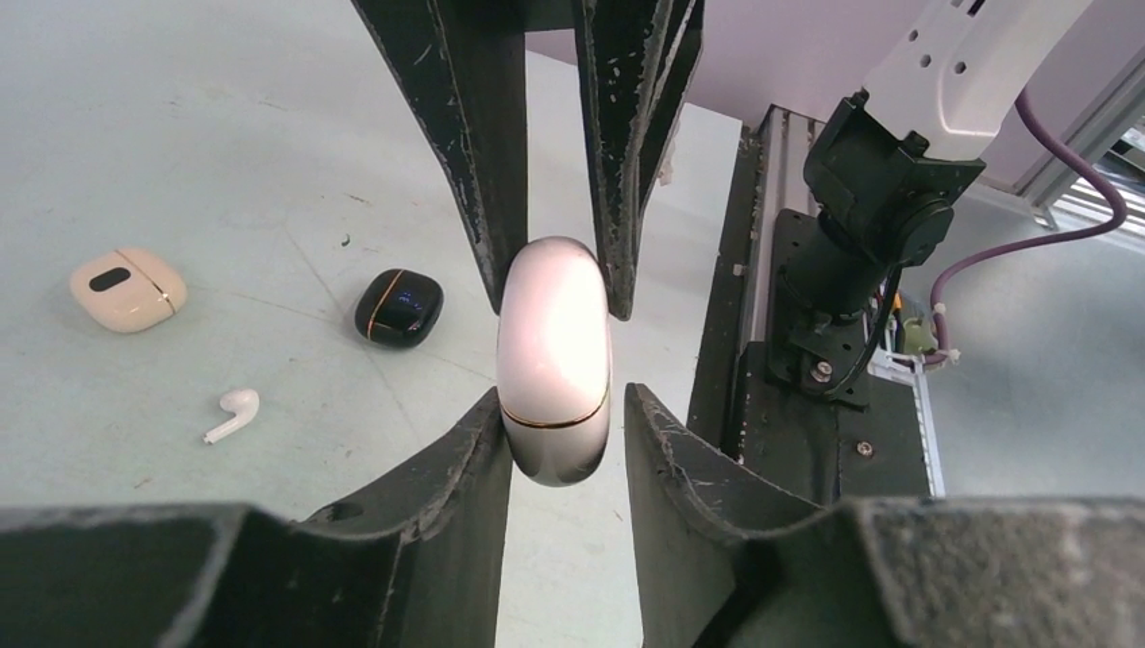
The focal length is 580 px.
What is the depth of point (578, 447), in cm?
11.3
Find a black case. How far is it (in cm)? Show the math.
Location: (400, 308)
Edges: (365, 292), (433, 325)
Size in the image = sqrt((433 - 365)**2 + (325 - 292)**2) = 76 px
True size ~ 4.4 cm
Depth = focal length * true size / size in the image = 580 * 4.4 / 76 = 33.6 cm
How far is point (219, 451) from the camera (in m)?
0.28
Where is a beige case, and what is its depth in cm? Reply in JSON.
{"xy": [126, 289], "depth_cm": 30.7}
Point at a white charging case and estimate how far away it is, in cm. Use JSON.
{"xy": [554, 358], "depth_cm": 10.9}
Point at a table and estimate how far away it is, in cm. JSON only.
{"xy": [203, 122], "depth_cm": 45.1}
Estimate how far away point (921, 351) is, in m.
0.43
